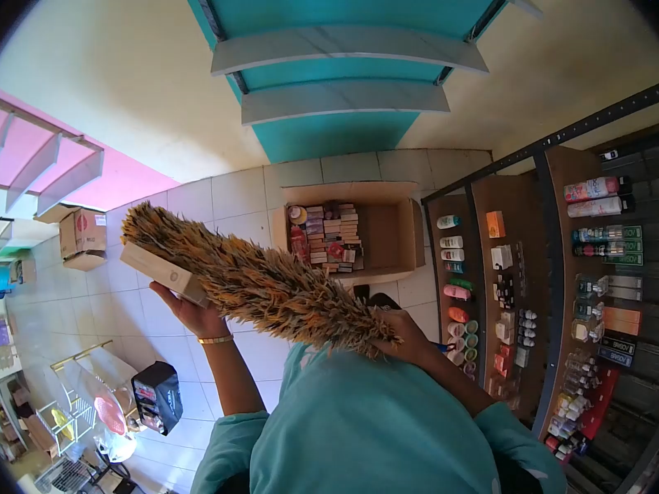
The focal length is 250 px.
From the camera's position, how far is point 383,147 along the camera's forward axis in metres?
1.18

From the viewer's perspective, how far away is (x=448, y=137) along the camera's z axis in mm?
1172

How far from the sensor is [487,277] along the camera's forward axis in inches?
31.07

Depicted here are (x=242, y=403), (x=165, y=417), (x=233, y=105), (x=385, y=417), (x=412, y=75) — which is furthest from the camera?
(x=165, y=417)

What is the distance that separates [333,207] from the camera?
1132mm

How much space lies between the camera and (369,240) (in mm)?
1240

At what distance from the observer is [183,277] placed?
0.759ft

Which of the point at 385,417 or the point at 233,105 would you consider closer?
the point at 385,417

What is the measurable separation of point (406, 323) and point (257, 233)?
104.9 centimetres

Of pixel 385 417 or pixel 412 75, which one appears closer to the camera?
pixel 385 417

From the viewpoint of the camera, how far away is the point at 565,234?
0.41 meters

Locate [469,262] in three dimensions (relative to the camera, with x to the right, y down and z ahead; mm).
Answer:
(631, 67, 1021)

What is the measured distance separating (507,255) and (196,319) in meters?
0.94

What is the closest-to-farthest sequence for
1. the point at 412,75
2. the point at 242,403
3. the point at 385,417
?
1. the point at 385,417
2. the point at 242,403
3. the point at 412,75

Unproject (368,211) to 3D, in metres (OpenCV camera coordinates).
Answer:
(0.190, -0.175, 1.219)

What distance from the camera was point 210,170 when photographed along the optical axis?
1.12 meters

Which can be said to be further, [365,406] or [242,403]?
[242,403]

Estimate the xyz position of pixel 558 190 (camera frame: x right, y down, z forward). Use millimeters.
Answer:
(546, -143, 410)

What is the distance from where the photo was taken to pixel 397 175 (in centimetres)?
126.0

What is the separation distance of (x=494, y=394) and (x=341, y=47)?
49.56 inches

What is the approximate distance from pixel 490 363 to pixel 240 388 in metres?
0.93

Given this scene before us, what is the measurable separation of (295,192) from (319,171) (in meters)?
0.34

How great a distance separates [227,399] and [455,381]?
35.7cm
